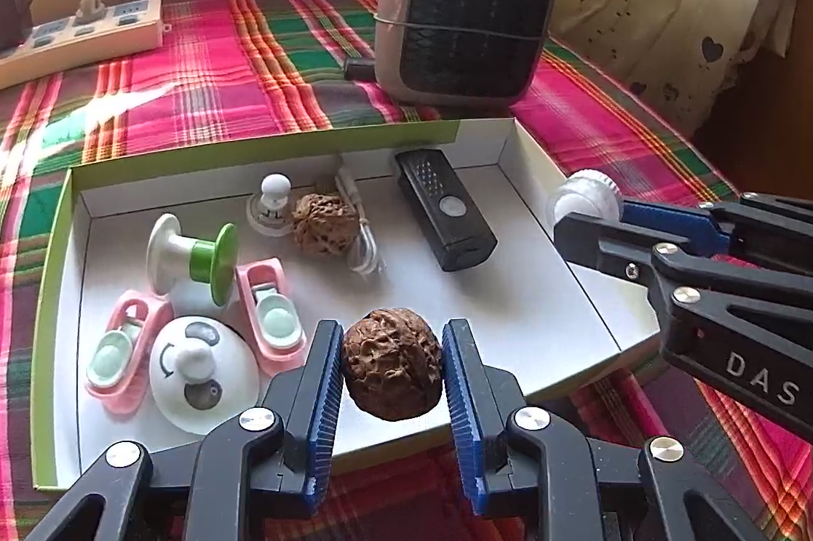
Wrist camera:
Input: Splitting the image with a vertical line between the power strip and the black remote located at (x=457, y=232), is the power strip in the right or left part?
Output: Left
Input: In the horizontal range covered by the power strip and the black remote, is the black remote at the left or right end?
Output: Right
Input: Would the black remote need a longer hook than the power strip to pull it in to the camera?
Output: No
